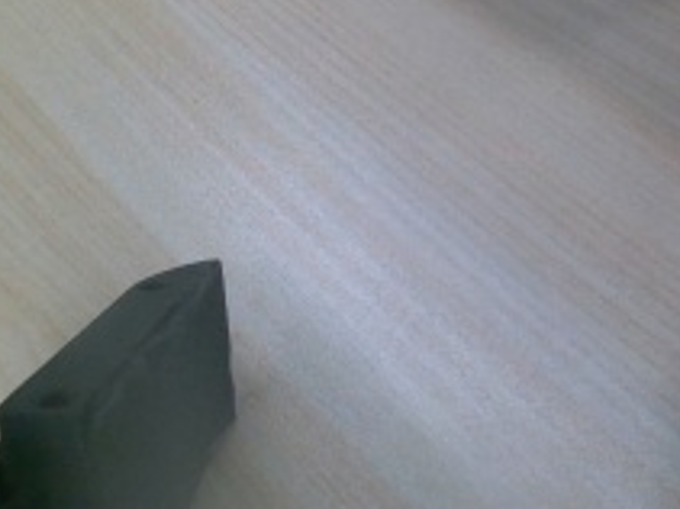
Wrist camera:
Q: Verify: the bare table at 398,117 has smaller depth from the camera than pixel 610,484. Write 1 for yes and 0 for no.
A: 0
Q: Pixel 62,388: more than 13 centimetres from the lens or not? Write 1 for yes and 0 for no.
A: 0
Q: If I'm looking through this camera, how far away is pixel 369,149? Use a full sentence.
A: The photo places pixel 369,149 at a depth of 12.5 centimetres.
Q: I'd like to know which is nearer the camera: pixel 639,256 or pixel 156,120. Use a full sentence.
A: Of pixel 639,256 and pixel 156,120, the lower depth value goes to pixel 639,256.
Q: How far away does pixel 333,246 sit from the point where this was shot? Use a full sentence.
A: The estimated depth of pixel 333,246 from the camera is 11.6 centimetres.
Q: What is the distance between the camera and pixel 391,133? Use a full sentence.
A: The range from the camera to pixel 391,133 is 12.6 centimetres.
